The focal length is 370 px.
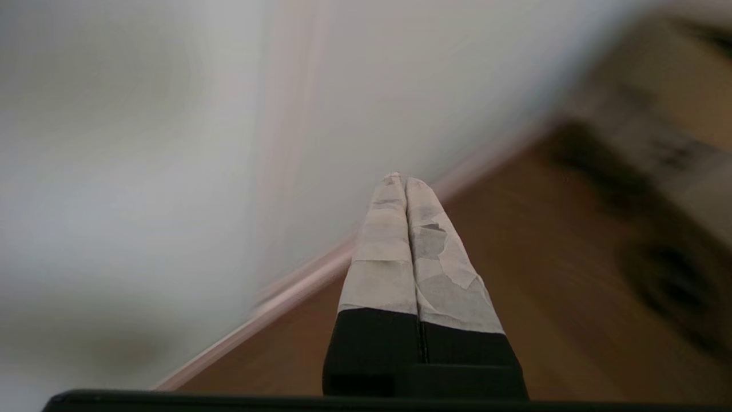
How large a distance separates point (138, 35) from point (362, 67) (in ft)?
0.582

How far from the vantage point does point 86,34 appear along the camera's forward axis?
0.565ft

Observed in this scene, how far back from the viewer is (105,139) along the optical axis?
225 millimetres

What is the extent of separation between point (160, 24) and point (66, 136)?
3.46 inches

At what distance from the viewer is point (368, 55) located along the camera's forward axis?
313mm

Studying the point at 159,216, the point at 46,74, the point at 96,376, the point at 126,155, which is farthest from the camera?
the point at 96,376

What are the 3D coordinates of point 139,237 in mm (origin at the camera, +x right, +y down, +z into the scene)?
(-198, 27, 319)

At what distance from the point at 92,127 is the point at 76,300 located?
0.216 metres

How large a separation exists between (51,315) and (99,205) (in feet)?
0.521

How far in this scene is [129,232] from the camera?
1.005 feet

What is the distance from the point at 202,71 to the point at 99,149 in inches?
3.22

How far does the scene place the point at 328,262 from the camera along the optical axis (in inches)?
28.06

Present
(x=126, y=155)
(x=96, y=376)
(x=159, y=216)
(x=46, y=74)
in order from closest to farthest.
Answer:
(x=46, y=74) < (x=126, y=155) < (x=159, y=216) < (x=96, y=376)

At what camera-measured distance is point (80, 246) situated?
28.8 centimetres

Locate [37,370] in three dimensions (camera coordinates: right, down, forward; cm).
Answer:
(-36.0, 17.9, 39.9)

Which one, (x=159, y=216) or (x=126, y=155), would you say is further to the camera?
(x=159, y=216)

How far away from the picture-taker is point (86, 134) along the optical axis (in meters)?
0.216

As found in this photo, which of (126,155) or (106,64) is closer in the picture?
(106,64)

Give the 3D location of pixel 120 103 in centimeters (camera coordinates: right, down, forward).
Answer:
(-14.1, -5.9, 20.9)

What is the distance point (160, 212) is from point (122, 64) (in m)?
0.146

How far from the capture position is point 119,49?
0.612 feet

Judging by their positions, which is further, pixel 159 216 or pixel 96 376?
pixel 96 376

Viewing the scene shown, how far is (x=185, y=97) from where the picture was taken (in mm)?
232
